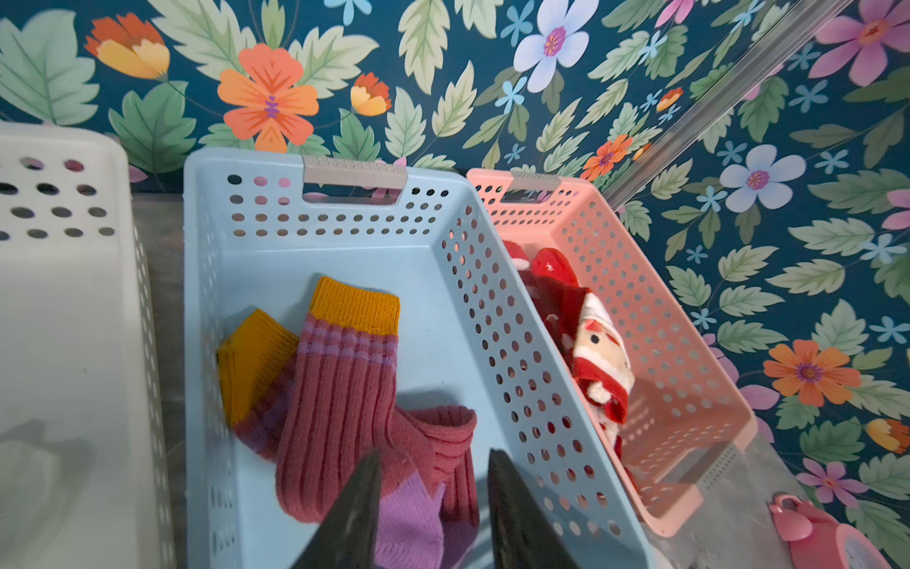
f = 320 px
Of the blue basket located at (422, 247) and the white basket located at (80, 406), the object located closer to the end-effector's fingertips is the white basket.
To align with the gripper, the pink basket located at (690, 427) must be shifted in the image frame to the left.
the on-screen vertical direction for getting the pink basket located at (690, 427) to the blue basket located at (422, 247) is up
